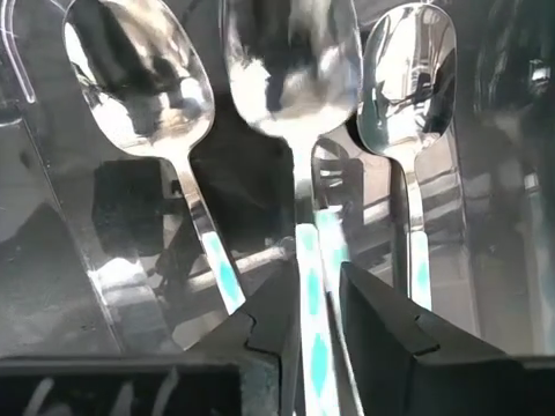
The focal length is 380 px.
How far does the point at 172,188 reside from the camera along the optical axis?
5.04 inches

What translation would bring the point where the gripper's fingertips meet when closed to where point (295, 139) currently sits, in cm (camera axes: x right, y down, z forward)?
(-0.7, -4.2, 0.9)

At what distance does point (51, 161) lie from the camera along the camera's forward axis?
0.12m

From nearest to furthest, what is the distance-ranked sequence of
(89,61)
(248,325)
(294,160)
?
1. (248,325)
2. (89,61)
3. (294,160)

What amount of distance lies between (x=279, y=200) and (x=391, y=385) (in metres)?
0.08

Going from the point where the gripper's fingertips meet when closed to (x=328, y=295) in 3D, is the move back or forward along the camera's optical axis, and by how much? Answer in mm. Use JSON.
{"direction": "forward", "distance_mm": 20}

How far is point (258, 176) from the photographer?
13.0cm

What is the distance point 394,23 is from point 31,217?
0.13 m

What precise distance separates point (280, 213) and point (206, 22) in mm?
66

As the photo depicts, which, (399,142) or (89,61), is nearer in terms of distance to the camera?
(89,61)

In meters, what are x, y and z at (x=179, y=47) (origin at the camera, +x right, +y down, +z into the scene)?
(-0.027, -0.045, 0.106)

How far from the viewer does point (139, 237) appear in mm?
130

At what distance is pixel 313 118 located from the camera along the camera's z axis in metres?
0.11

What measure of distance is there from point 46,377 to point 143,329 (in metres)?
0.11

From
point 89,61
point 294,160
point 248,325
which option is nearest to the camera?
point 248,325

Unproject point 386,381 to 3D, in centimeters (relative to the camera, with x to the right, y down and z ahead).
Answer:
(2.0, 3.2, 6.8)

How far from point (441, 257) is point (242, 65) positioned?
10.7 centimetres

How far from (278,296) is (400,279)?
0.269ft

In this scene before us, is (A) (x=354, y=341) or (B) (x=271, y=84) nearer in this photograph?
(A) (x=354, y=341)

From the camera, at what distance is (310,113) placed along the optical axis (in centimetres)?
11.3

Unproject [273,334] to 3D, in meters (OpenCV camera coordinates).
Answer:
(-0.001, 0.022, 0.063)

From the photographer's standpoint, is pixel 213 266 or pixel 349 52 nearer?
pixel 349 52

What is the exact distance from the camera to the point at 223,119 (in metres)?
0.12

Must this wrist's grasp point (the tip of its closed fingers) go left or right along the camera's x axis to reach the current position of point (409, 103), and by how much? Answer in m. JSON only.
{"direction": "right", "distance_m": 0.031}

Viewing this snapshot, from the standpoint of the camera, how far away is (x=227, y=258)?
0.434 feet

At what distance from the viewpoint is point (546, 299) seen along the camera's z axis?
0.16m

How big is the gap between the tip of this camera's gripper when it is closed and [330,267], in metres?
0.03
